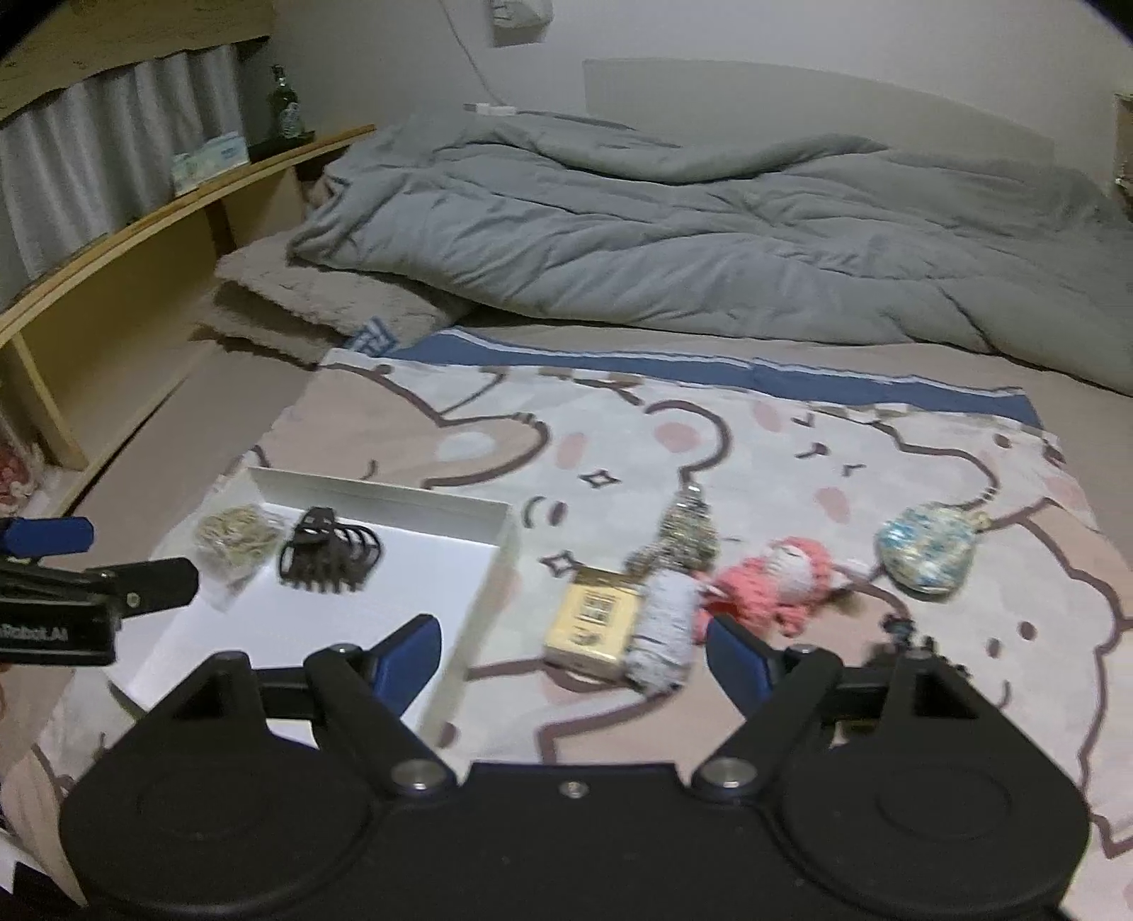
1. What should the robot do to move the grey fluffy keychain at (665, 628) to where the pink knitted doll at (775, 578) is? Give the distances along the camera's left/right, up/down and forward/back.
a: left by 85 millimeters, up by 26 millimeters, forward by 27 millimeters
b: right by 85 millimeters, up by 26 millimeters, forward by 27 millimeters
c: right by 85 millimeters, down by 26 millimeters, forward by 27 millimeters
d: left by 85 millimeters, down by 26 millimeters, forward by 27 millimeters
b: right by 85 millimeters, up by 26 millimeters, forward by 27 millimeters
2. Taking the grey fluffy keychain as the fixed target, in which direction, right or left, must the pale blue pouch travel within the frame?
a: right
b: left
b: left
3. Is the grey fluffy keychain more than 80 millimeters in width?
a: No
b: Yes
a: No
